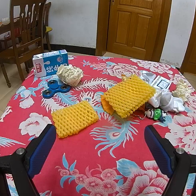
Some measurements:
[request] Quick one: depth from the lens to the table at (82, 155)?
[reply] about 18 cm
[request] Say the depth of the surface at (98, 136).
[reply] about 21 cm
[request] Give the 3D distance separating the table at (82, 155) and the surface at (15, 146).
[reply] about 13 cm
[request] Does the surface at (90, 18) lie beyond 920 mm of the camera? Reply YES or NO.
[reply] YES
